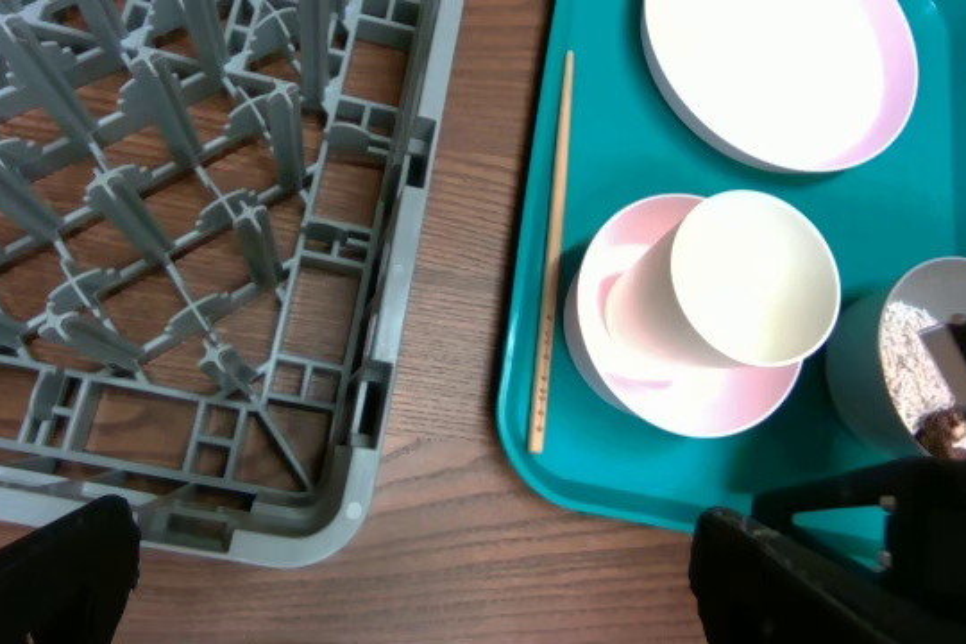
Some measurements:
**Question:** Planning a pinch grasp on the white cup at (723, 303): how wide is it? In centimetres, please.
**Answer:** My estimate is 8.6 centimetres.

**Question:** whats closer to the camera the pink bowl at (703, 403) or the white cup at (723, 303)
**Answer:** The white cup is closer to the camera.

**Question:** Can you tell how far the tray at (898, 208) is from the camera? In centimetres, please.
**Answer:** Somewhere near 37.0 centimetres.

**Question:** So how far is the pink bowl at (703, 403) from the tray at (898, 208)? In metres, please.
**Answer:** The distance is about 0.222 metres.

